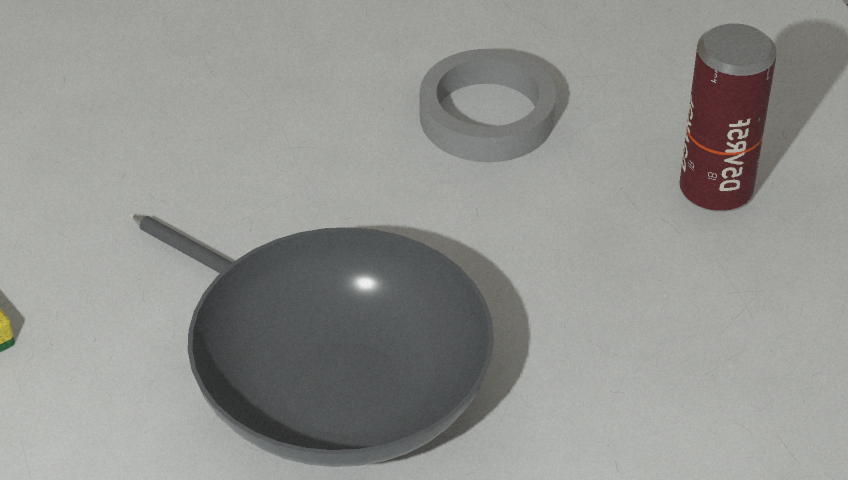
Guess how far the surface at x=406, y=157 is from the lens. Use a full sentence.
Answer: The surface at x=406, y=157 is at a depth of 1.42 meters.
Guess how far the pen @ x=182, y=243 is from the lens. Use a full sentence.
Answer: The pen @ x=182, y=243 is at a depth of 1.34 meters.
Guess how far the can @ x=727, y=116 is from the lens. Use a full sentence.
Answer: The can @ x=727, y=116 is at a depth of 1.31 meters.
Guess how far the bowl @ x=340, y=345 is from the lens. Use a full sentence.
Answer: The bowl @ x=340, y=345 is at a depth of 1.28 meters.
